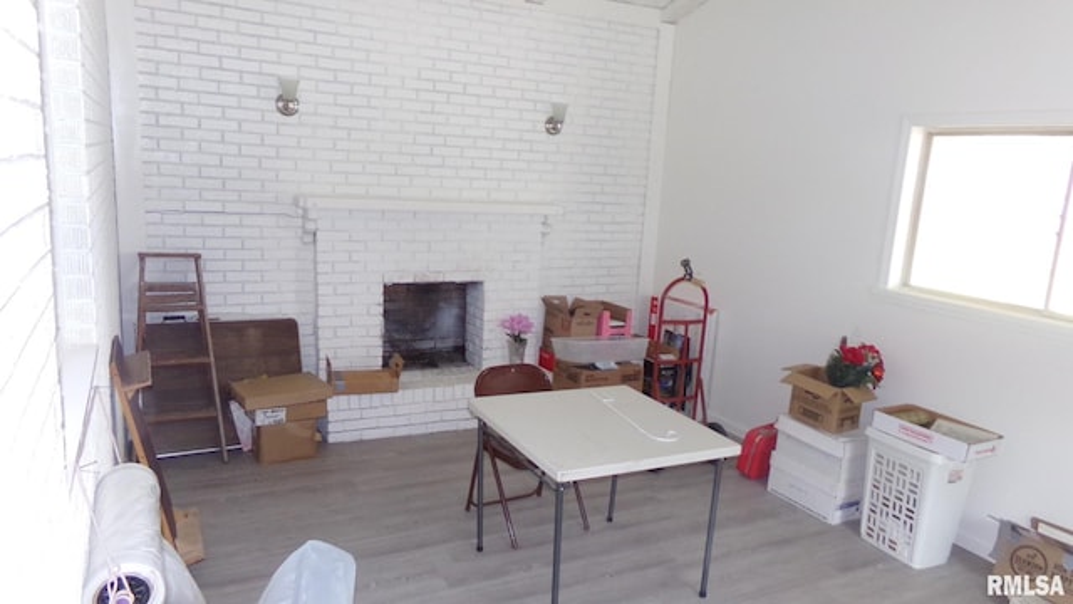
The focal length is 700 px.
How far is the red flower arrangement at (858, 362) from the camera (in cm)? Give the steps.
Edges: (823, 367), (885, 367)
Real size ≈ 34.6 cm
Size in pixels = 885 − 823 = 62 px
Depth = focal length × real size ÷ size in pixels = 700 × 34.6 ÷ 62 = 390.6 cm
